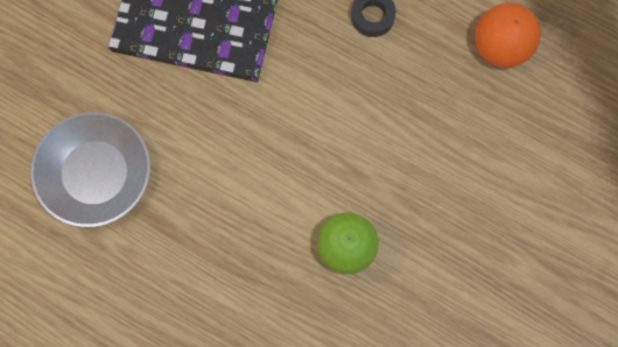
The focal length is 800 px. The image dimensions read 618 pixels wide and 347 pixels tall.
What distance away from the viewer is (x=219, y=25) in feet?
3.462

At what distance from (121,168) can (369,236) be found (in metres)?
0.328

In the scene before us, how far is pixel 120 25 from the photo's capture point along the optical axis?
105.2cm

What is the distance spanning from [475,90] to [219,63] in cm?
33.7

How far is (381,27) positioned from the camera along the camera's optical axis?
1.059 m

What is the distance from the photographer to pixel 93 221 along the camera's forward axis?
0.987 m

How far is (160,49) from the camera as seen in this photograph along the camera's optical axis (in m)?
1.045

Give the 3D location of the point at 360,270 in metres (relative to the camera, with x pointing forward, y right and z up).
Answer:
(0.962, 0.062, -0.117)

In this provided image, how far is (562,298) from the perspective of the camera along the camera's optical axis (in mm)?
999

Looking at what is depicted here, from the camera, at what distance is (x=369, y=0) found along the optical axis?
106.7cm

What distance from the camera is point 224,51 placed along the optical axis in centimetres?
104.7

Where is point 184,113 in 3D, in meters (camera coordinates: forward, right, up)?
(1.045, -0.161, 0.078)

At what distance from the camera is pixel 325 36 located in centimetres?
107.4

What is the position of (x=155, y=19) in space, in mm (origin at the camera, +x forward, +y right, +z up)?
(1055, -201, 203)
